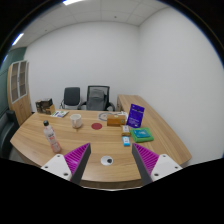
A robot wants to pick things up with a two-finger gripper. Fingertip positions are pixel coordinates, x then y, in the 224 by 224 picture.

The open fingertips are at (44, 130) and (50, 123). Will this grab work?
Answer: Yes

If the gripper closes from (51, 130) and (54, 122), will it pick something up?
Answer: No

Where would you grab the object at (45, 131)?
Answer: [[42, 129], [53, 124]]

